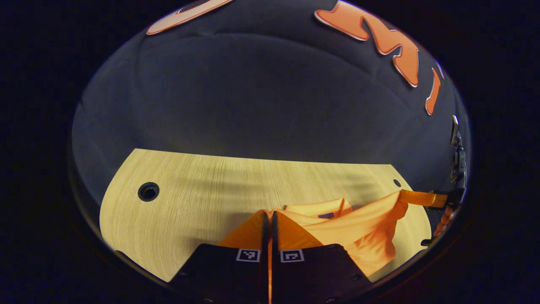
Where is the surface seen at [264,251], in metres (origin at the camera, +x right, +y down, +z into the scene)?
(-0.003, 0.073, 0.068)

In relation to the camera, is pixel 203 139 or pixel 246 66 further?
pixel 203 139

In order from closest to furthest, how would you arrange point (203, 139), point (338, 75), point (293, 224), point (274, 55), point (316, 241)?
point (316, 241)
point (293, 224)
point (274, 55)
point (338, 75)
point (203, 139)

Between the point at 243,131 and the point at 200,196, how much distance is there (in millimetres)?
171

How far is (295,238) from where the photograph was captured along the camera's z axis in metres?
0.09

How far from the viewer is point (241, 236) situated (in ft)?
0.29

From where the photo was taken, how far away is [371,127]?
30.0 centimetres

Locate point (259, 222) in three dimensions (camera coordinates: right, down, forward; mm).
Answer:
(-10, 73, 113)

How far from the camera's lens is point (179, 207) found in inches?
7.22

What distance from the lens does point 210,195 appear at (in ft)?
0.73

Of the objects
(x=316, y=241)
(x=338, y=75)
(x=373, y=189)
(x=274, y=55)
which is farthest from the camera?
(x=373, y=189)

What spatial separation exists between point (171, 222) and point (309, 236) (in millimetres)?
213

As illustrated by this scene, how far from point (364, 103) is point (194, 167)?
0.44 m

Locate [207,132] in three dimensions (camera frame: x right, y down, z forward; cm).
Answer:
(-13.2, -5.2, 26.5)

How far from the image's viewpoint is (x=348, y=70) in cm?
18.8

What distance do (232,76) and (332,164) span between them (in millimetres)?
383

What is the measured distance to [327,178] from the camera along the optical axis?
0.33 meters

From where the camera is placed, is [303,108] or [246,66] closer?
[246,66]

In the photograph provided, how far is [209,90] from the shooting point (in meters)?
0.20

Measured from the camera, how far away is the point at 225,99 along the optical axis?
0.725 ft

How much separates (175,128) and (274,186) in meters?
0.27

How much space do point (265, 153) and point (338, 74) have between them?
0.872 feet

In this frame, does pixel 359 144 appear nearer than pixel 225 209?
No
